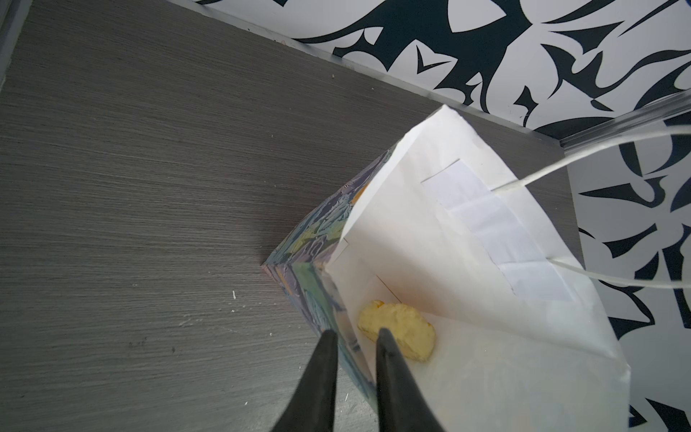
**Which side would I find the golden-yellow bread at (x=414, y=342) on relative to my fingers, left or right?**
right

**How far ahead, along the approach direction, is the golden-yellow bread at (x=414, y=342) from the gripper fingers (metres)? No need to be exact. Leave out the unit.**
0.11

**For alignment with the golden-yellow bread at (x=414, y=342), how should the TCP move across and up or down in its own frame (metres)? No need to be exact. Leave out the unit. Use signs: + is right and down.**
[0.07, 0.14]

